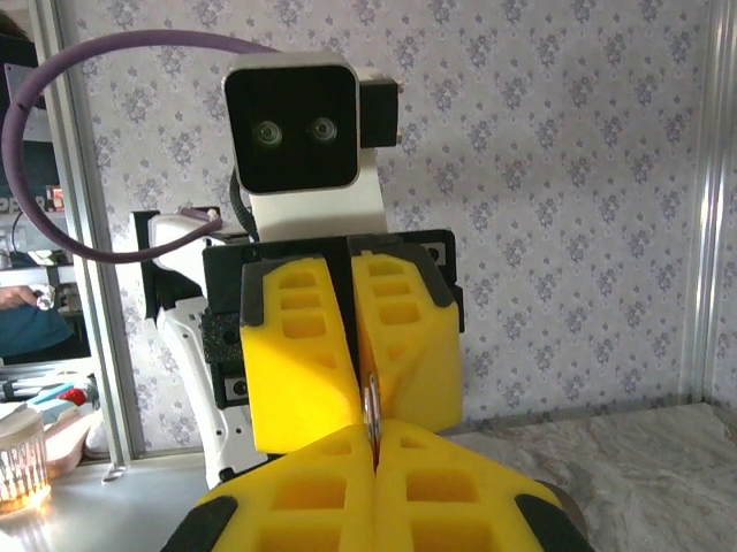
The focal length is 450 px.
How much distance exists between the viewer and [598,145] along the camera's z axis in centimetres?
75.1

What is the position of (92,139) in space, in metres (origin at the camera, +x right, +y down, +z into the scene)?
(-0.412, -0.203, 0.661)

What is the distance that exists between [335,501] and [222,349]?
108 millimetres

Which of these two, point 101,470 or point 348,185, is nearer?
point 348,185

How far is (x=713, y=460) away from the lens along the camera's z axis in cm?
63.4

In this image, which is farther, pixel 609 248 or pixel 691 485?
pixel 609 248

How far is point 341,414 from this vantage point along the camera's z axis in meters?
0.096

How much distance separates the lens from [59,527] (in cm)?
57.6

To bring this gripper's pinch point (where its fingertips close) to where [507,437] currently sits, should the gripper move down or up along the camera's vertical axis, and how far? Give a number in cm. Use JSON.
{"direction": "down", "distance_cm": 22.6}

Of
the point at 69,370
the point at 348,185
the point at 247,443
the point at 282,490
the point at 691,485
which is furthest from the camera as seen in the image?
the point at 69,370

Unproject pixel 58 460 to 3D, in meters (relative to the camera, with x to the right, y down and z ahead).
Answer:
(-0.478, 0.283, 0.683)

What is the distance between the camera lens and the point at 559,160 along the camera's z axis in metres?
0.748

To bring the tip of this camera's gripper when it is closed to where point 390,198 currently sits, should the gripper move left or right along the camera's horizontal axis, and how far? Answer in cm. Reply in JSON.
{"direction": "right", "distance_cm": 3.3}

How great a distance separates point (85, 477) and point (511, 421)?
2.327 feet

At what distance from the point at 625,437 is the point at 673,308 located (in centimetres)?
27.8

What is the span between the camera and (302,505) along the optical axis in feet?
0.239

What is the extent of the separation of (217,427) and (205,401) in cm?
2.8

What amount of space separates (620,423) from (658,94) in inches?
21.92

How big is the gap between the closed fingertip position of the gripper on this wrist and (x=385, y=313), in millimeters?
38

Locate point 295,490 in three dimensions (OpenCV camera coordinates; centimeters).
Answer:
(-1.2, 3.5, 7.2)

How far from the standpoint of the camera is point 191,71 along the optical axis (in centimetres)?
66.1

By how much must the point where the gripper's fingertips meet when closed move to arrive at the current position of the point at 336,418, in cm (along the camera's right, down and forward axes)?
(-0.8, -0.5, 0.3)

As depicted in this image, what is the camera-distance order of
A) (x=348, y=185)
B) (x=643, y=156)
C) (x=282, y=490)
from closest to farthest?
(x=282, y=490), (x=348, y=185), (x=643, y=156)

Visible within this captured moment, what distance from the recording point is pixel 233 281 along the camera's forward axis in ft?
0.534

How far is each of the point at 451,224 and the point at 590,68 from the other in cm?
34.0

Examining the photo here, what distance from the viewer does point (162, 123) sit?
669 millimetres
